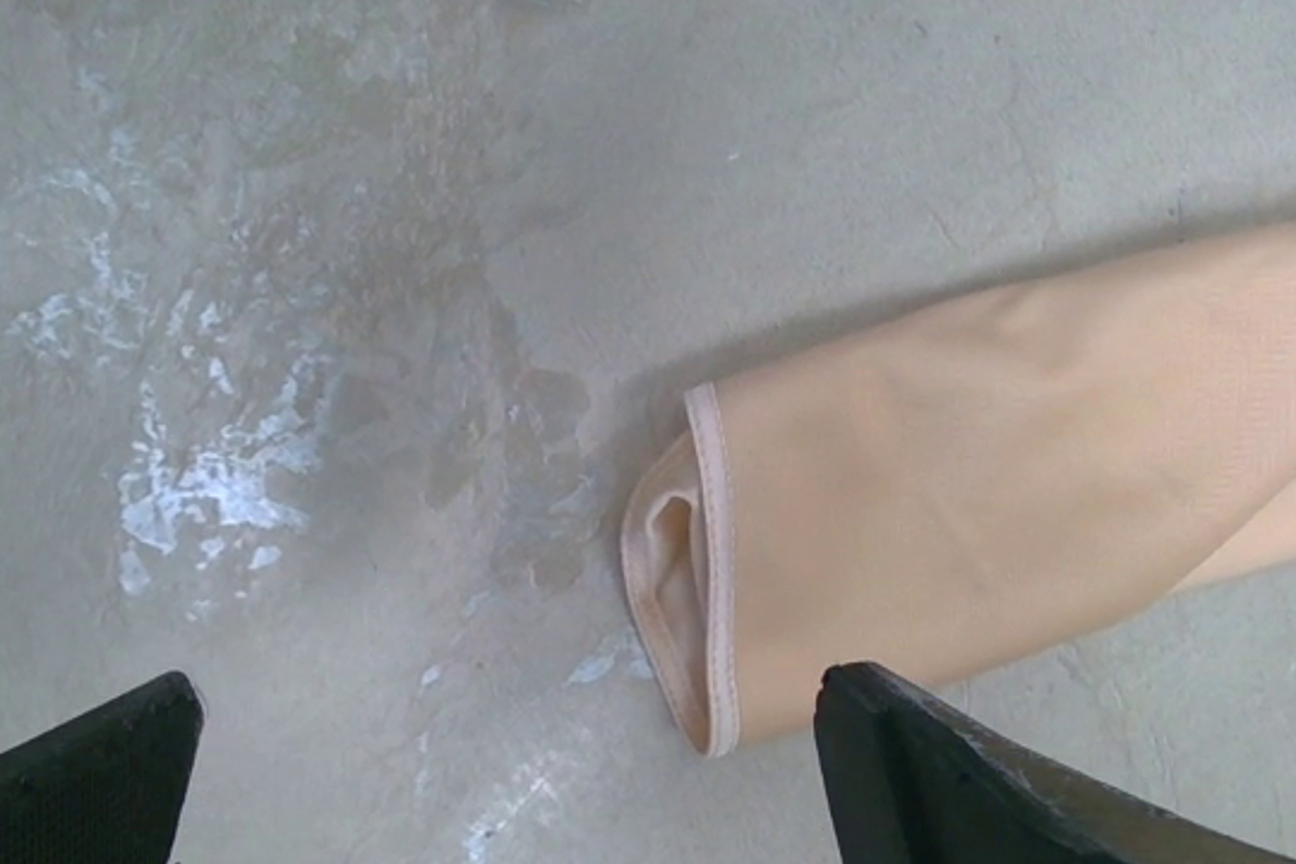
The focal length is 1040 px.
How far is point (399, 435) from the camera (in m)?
0.260
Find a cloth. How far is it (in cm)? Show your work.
Location: (954, 486)
Endpoints: (1077, 272), (1177, 588)
Size in pixels = sqrt((1177 - 1077)^2 + (588 - 272)^2) = 331 px
Physical size ≈ 8.6 cm
Depth = focal length * physical size / size in pixels = 1040 * 8.6 / 331 = 27.0 cm
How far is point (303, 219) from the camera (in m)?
0.246
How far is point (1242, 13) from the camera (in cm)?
26.4
